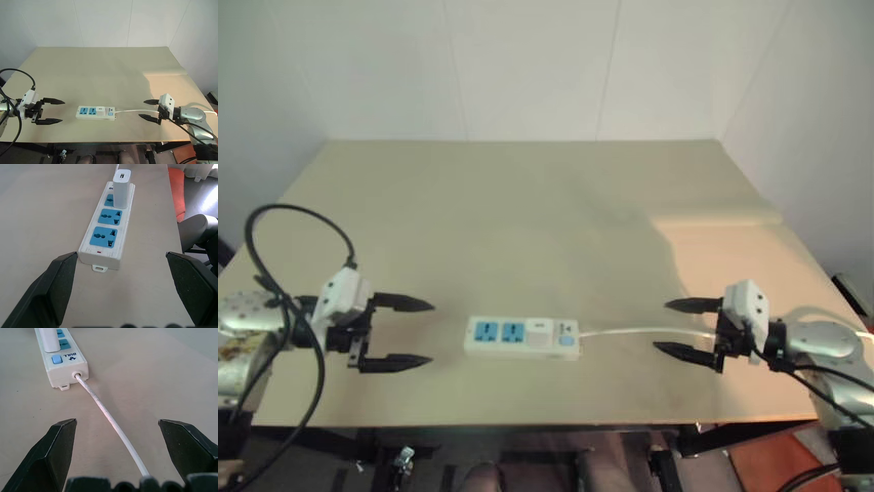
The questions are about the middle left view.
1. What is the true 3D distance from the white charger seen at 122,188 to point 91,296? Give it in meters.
0.155 meters.
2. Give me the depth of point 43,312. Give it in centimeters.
6.1 centimeters.
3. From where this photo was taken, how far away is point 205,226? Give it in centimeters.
36.3 centimeters.
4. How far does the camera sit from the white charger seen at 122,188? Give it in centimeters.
19.3 centimeters.
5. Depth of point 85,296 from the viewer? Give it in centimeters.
17.2 centimeters.
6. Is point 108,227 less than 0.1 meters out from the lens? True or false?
False.
